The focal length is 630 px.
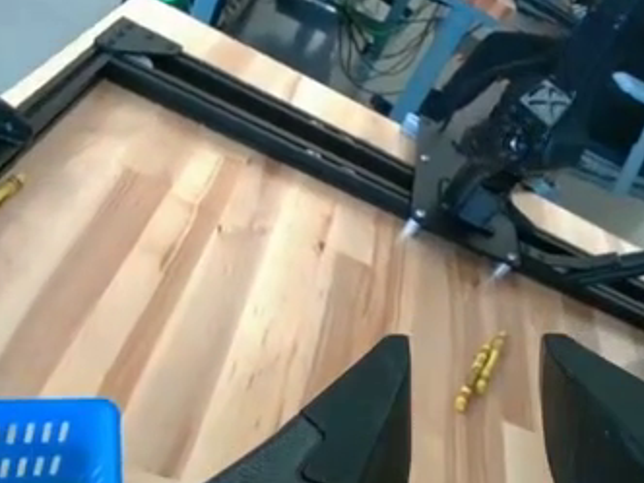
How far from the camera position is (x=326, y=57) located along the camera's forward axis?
8.844ft

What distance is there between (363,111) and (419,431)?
42.6 centimetres

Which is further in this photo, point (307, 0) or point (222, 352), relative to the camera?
point (307, 0)

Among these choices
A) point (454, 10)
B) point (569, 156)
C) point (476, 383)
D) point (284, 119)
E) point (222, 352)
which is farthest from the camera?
point (454, 10)

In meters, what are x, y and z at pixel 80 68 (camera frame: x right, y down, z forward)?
(-0.198, -0.144, 0.567)

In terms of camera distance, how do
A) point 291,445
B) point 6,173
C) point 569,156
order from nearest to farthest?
1. point 291,445
2. point 6,173
3. point 569,156

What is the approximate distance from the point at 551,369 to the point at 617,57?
50.3 cm

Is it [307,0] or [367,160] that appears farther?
[307,0]

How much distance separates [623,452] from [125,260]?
429 mm

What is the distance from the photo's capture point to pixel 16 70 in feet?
6.498

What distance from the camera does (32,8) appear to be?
2.239 m

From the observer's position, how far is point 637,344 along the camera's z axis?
0.653 meters

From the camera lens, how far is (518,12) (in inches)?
62.84

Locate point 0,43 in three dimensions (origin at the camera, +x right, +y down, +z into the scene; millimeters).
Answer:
(-934, -584, 2037)

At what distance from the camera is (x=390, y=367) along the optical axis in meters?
0.090

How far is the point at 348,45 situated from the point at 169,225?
2.521 m

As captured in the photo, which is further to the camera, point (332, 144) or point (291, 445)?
point (332, 144)

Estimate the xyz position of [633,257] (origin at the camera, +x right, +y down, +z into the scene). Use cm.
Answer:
(33.7, 1.6, 63.7)

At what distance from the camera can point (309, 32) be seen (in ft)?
9.132

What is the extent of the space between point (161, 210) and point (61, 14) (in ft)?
6.770

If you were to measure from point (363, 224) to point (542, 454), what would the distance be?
0.862ft

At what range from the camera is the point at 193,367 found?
420 millimetres

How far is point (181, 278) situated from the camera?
1.541 ft
